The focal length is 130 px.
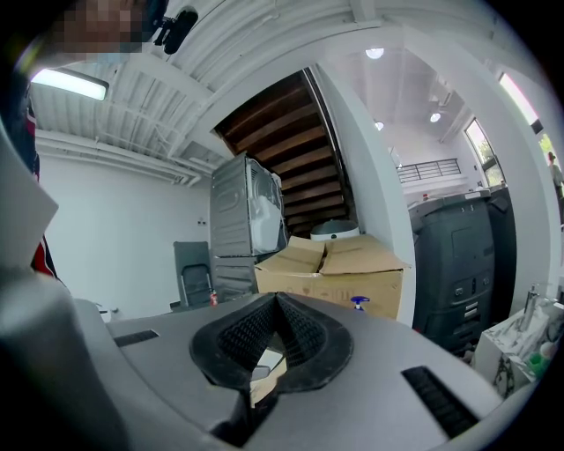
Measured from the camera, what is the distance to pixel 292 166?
1.707 meters

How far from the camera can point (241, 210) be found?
36.92 inches

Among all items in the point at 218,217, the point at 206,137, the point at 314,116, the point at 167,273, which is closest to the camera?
the point at 218,217

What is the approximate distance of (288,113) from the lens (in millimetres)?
1240

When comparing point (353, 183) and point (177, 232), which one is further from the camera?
point (177, 232)

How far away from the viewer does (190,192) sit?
2.225 metres

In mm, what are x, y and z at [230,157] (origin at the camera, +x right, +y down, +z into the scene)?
(-759, -1014, 1785)

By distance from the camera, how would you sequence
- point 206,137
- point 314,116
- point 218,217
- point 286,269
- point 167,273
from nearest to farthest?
point 286,269 < point 218,217 < point 314,116 < point 206,137 < point 167,273

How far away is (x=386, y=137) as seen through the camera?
13.541 ft

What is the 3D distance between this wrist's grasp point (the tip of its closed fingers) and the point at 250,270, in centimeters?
82.6

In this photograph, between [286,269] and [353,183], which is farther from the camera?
[353,183]

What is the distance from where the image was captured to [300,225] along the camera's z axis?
2.491 metres

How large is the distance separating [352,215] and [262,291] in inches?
78.56

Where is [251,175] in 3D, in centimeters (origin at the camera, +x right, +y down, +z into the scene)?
(-23.4, -38.8, 99.3)

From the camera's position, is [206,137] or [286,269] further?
[206,137]

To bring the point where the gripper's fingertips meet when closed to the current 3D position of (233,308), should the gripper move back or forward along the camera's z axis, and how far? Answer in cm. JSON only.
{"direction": "back", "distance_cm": 2.9}

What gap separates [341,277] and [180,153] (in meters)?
2.249

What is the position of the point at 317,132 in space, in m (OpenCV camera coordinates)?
(0.413, -1.062, 1.317)

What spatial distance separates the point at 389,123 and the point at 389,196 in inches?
246.96

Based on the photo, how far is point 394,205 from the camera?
46.2 centimetres

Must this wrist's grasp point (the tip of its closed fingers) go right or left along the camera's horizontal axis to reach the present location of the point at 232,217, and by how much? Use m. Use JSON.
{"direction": "left", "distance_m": 0.369}

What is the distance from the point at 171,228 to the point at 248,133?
1.877 metres

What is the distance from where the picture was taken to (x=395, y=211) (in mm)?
459

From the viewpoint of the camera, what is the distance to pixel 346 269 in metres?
0.357

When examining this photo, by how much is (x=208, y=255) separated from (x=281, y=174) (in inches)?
73.32

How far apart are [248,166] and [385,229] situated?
1001mm

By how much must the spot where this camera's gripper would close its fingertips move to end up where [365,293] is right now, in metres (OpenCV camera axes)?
(0.238, 0.136, 0.202)
